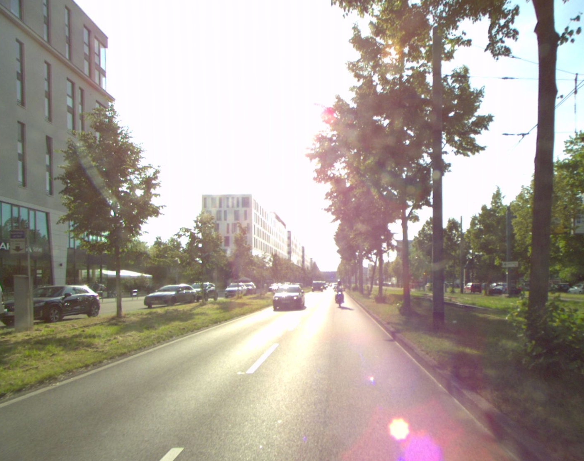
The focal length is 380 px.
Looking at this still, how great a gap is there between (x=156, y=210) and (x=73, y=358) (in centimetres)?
894

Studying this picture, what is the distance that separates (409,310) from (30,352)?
12.0 metres

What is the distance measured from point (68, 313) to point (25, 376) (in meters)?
10.2

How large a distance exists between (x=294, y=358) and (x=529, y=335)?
15.9 feet

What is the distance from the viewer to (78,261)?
34.9 meters

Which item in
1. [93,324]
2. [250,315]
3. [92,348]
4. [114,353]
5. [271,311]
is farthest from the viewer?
[271,311]

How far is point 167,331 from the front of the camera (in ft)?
41.6

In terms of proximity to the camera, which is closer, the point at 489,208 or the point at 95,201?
the point at 95,201

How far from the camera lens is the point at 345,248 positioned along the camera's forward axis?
44.3 m

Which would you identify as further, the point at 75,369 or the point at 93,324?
the point at 93,324

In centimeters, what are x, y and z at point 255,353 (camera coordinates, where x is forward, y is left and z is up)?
(899, 83, -299)

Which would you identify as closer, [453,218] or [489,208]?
[489,208]

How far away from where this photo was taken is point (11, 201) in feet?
94.1

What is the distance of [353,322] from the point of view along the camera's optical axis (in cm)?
1440

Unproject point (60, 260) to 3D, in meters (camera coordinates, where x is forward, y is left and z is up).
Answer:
(32.54, 18.10, -2.63)

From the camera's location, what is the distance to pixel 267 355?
8660mm

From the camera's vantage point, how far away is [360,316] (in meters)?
16.8

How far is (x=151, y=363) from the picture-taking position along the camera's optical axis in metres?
8.26

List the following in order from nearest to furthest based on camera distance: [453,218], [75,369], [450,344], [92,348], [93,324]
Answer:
[75,369], [450,344], [92,348], [93,324], [453,218]

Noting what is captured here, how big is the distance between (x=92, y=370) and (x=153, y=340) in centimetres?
333

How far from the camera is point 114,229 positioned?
16611 millimetres

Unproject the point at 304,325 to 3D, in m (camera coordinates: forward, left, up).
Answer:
(14.54, -0.57, -3.74)

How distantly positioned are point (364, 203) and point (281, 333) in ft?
38.9
